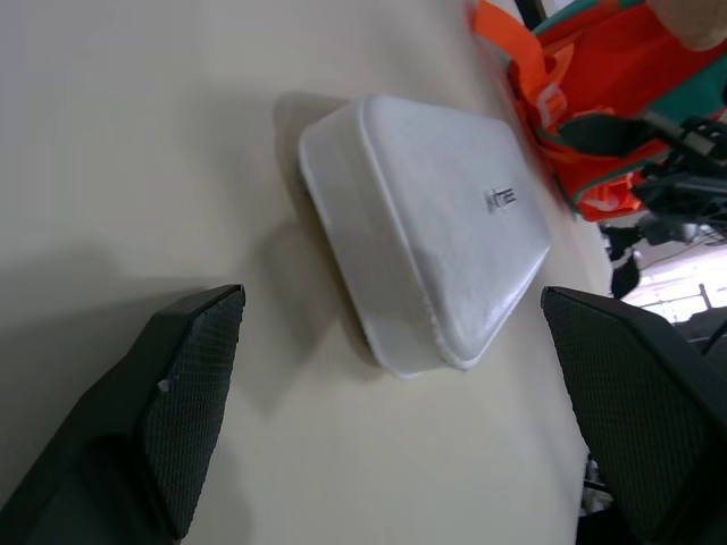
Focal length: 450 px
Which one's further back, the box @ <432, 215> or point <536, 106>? point <536, 106>
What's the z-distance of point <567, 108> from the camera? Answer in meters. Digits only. 0.404
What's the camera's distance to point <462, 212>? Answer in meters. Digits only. 0.140
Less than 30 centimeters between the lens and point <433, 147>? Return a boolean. True
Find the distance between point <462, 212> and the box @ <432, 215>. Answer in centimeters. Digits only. 2.2
